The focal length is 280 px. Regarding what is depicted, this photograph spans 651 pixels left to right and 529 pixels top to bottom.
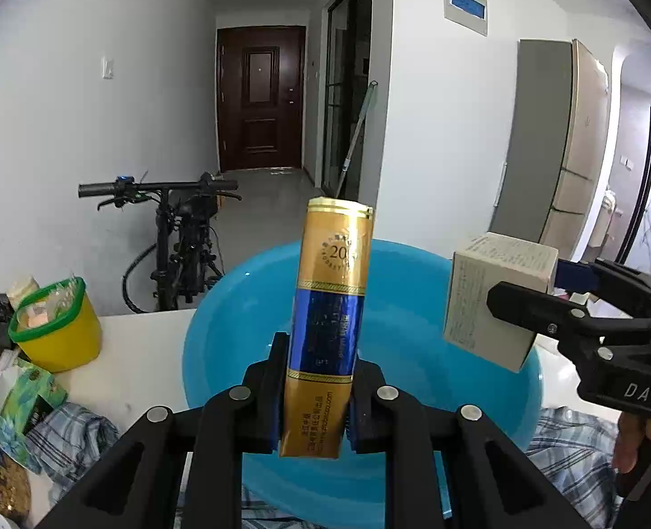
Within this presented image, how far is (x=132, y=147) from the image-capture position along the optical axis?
1.001 metres

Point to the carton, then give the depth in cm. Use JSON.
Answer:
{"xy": [470, 306], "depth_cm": 13.6}

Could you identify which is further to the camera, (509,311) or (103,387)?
(103,387)

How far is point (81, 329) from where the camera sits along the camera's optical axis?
23.9 centimetres

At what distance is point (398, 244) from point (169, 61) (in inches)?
77.24

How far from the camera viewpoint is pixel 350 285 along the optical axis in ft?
0.260

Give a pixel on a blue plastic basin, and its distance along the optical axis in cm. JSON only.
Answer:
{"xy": [232, 324], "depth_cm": 26.9}

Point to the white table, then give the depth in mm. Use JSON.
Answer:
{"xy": [133, 347], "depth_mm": 301}

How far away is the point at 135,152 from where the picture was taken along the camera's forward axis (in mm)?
1048

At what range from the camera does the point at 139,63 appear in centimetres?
87.1

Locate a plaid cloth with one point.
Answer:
(71, 433)

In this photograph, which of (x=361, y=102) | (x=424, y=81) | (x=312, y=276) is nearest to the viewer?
(x=312, y=276)

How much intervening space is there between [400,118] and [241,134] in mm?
2914

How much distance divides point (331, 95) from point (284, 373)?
3023mm

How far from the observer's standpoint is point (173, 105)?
1517 mm

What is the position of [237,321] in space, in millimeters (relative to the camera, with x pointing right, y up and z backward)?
(-93, -60, -278)

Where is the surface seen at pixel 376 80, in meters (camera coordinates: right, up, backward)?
(0.293, 1.023, -1.274)

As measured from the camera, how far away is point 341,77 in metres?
2.103

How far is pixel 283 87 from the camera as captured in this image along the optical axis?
3218mm

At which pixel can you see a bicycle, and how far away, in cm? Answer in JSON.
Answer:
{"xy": [179, 244], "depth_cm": 109.0}

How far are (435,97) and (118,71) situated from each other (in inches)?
61.32

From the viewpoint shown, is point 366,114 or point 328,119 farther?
point 328,119
